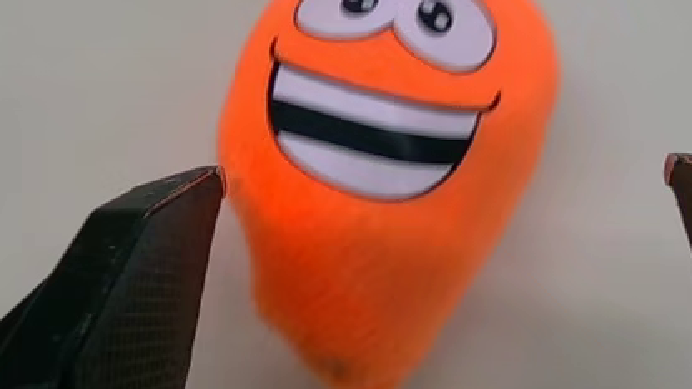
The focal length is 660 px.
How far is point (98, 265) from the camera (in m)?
0.067
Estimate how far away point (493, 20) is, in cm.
14.4
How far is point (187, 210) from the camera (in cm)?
8.7
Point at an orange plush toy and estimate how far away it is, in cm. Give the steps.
Pixel: (391, 97)
Edges: (237, 68), (500, 233)
Size in pixels = √((500 − 237)² + (233 − 68)²) = 310 px
Real size ≈ 6.3 cm
Distance from the camera = focal length × real size / size in pixels = 660 × 6.3 / 310 = 13.4 cm
